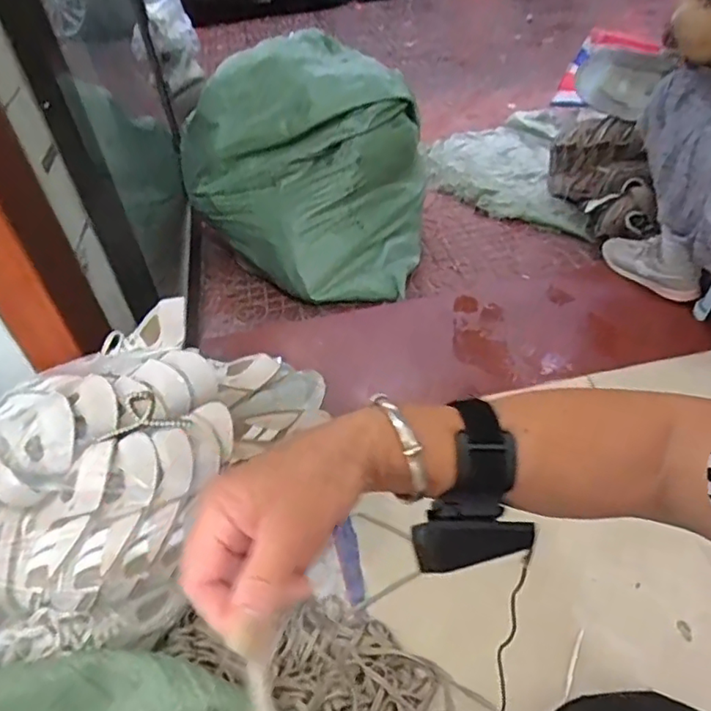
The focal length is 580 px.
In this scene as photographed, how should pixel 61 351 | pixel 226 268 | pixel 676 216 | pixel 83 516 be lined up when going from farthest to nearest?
pixel 226 268 → pixel 676 216 → pixel 61 351 → pixel 83 516

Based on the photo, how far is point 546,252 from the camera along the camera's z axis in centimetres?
157.9

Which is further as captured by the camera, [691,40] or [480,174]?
[480,174]

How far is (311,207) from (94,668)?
3.604ft

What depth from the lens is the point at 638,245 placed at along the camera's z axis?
54.45 inches

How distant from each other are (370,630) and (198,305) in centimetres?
94.7

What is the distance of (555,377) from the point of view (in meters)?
1.193

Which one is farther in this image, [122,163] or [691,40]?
[122,163]

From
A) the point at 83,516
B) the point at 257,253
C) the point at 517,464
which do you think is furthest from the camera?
the point at 257,253

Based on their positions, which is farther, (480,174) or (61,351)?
(480,174)

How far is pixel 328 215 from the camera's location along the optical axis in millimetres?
1452

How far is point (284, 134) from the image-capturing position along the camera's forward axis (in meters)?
1.425

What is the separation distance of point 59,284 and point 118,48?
1.093m

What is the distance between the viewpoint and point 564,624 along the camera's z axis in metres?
0.823

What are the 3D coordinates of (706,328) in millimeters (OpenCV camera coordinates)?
(730, -56, 1206)

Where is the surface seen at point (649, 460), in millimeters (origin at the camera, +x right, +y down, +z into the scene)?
(161, 58, 318)

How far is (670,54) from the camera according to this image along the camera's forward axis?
132.2 cm

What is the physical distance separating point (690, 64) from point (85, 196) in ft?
3.823

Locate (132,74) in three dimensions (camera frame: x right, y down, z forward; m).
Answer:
(-0.661, -0.832, 1.718)

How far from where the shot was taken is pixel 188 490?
706 millimetres

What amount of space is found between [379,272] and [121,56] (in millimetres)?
1013

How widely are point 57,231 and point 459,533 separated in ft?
2.793

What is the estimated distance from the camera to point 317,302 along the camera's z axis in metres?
1.432
